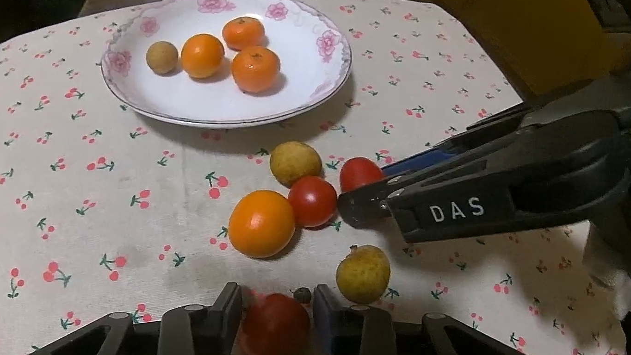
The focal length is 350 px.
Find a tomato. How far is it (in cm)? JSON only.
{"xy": [312, 198], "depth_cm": 18.8}
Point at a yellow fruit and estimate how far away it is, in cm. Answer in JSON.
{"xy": [363, 273], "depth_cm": 16.9}
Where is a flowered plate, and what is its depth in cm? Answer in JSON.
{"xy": [312, 50], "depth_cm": 26.7}
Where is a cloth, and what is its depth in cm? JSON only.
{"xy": [60, 208], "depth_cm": 18.7}
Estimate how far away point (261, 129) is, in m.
0.236
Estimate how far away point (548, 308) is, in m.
0.194
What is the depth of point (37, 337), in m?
0.148
